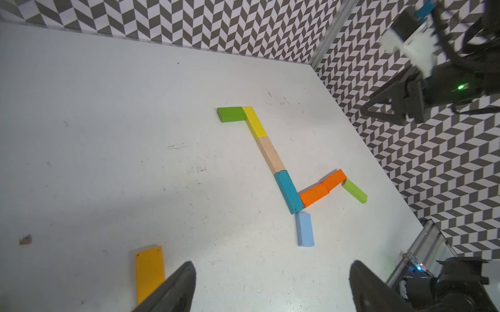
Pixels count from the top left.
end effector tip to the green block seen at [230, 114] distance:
0.36 meters
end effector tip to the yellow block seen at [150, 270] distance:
0.21 meters
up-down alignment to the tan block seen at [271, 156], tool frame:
down by 0.08 meters
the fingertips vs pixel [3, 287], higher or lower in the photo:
higher
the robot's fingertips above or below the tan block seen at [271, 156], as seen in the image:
below
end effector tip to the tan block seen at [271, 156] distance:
0.32 meters
